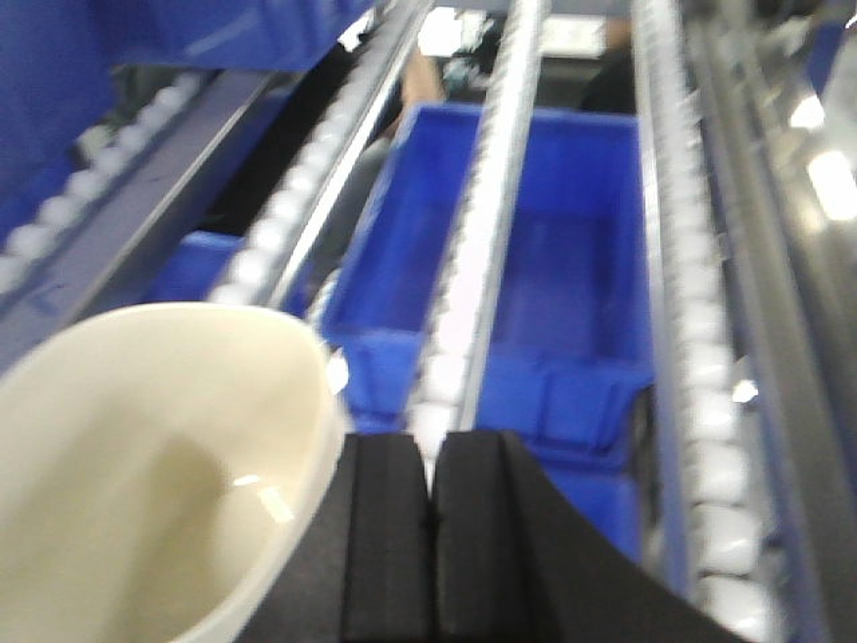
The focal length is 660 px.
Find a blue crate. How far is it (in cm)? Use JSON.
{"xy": [251, 34], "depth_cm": 55.0}
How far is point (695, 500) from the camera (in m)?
0.340
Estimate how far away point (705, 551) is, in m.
0.316
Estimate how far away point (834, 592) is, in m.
0.298
